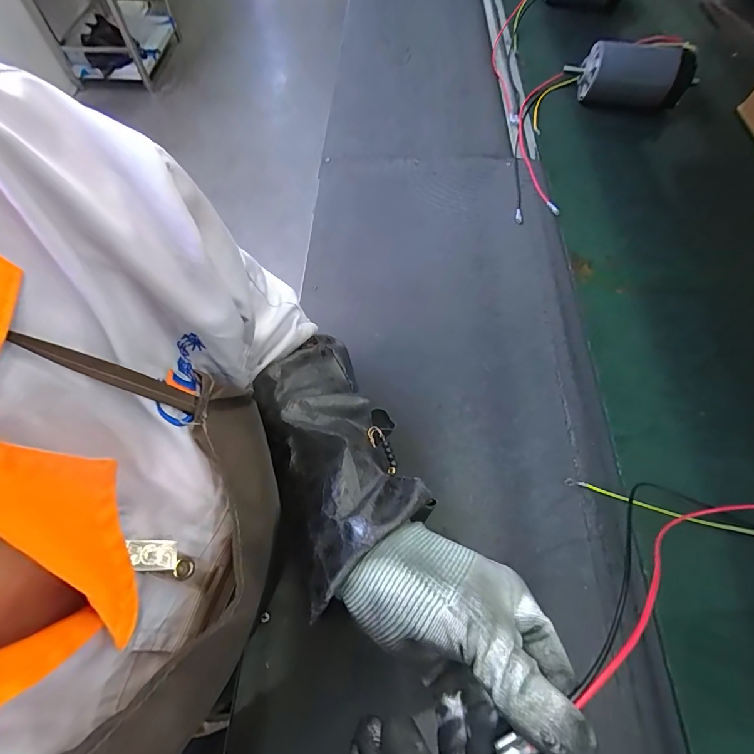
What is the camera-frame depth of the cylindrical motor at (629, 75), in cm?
68.0
